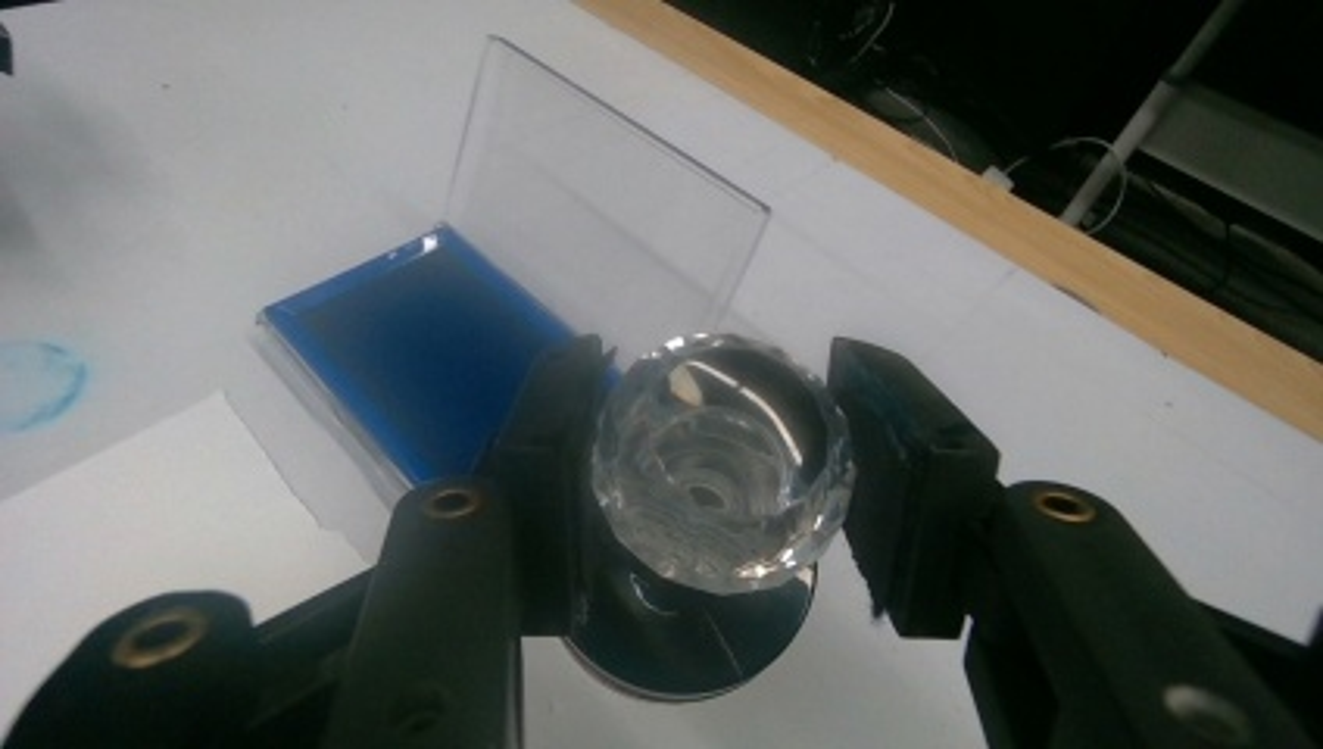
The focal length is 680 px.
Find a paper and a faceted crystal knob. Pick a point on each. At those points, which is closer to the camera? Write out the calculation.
Paper: pixel (173, 516), depth ≈ 21.9 cm
Faceted crystal knob: pixel (722, 469), depth ≈ 8.9 cm
Depths: 8.9 < 21.9
Answer: faceted crystal knob
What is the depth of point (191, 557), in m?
0.212
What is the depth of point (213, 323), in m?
0.271
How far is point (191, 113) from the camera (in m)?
0.356
